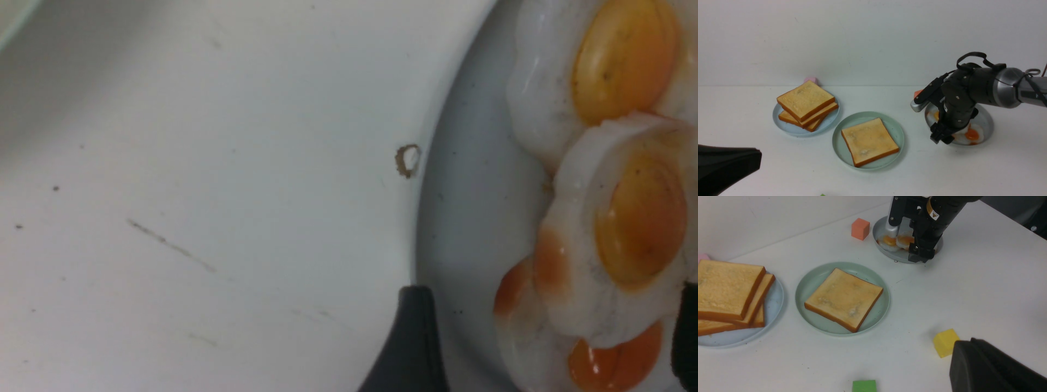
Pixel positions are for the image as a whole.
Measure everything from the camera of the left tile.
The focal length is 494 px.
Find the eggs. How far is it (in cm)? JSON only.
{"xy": [616, 228], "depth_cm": 13.4}
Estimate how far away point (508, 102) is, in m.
0.133
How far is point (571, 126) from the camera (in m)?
0.137
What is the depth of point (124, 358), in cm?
11.9
